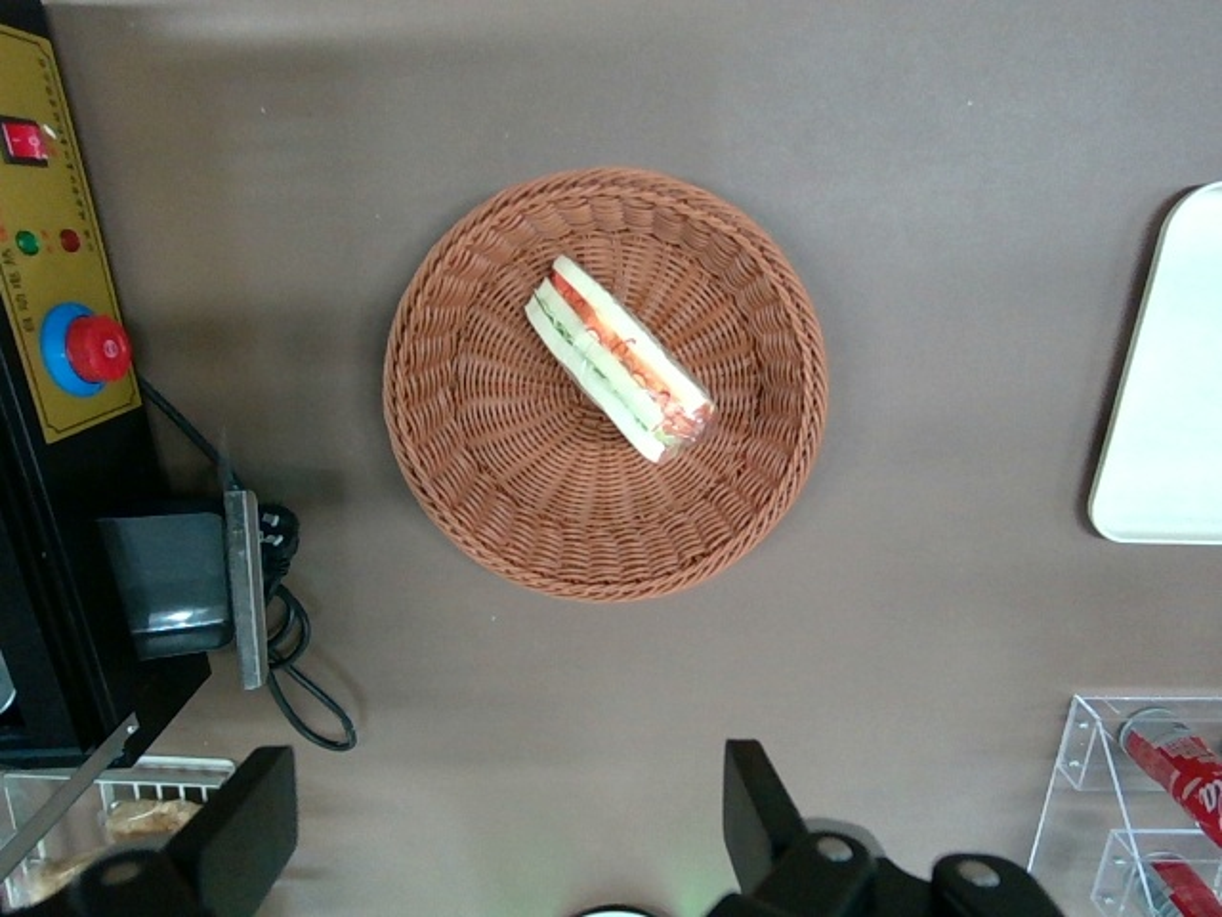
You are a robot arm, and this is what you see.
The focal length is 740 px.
Any idea how wide the sandwich is? Answer in millimeters. Leave out the unit. 52
I'm about to grab the round reddish-brown basket. How wide is it? Answer in millimeters. Leave out the unit. 290
Find the distance between the cream tray at (x=1165, y=383) and the sandwich at (x=615, y=356). Answer in millimeters. Leave out the unit. 421
depth of the round reddish-brown basket
Answer in millimeters. Leave out the unit. 537
